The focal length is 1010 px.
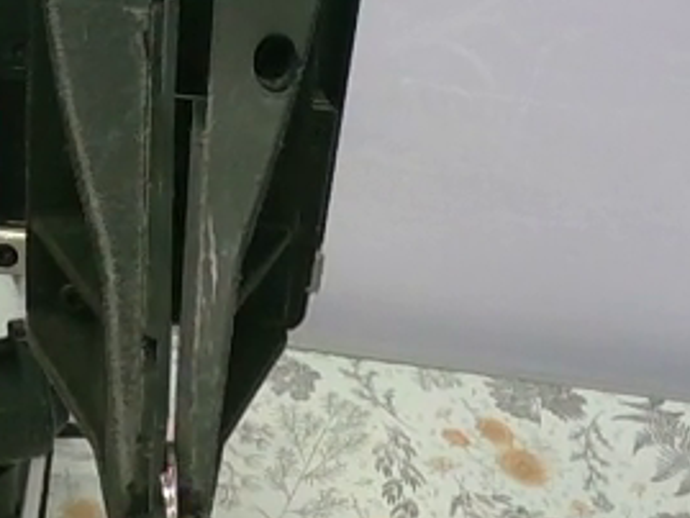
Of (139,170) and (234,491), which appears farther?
(234,491)

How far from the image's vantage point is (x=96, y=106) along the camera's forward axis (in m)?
0.17

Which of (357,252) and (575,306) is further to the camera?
(575,306)

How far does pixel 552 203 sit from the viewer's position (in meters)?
0.88

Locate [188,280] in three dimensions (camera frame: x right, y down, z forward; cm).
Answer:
(-2.5, 0.3, 16.1)

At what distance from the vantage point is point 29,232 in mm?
190

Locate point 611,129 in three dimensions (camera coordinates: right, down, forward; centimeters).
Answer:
(20.5, -9.8, 85.3)

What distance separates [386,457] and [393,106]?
0.27 m

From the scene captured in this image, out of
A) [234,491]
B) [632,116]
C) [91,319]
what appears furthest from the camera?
[632,116]

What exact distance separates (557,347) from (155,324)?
844 mm

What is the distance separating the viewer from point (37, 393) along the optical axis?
1.679 feet

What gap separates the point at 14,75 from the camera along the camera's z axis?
0.627ft

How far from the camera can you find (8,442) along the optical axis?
0.51 metres

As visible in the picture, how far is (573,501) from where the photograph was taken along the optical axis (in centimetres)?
77.0

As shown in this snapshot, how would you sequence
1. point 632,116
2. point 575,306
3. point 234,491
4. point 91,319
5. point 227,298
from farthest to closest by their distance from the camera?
point 575,306 → point 632,116 → point 234,491 → point 91,319 → point 227,298

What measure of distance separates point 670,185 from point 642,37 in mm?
135

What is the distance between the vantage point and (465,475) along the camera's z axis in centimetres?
76.0

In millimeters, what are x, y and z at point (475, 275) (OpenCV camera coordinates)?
(111, 17, 910)

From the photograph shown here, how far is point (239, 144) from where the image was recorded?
0.555ft

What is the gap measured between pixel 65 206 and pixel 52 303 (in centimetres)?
2.2

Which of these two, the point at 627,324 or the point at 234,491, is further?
the point at 627,324

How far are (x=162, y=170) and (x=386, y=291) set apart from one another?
2.441 feet

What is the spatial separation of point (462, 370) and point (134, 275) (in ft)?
2.72
